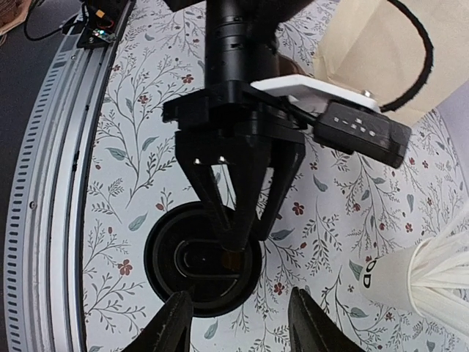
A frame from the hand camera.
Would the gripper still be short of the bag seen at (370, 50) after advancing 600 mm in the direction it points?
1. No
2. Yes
1

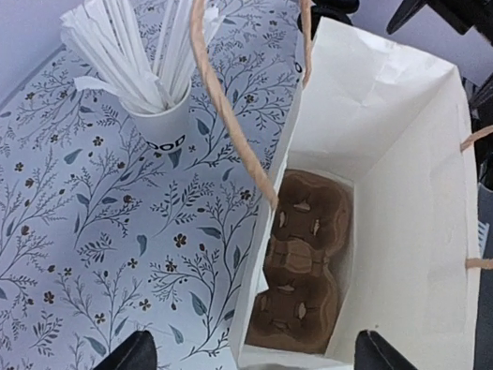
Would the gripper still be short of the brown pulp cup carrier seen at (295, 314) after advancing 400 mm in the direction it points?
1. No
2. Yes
1

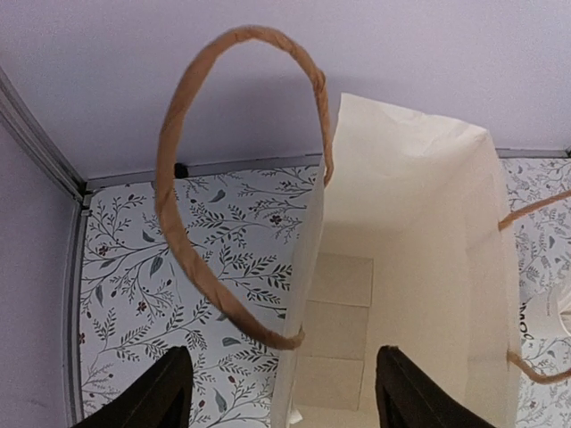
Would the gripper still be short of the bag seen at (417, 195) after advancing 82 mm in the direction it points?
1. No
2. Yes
2

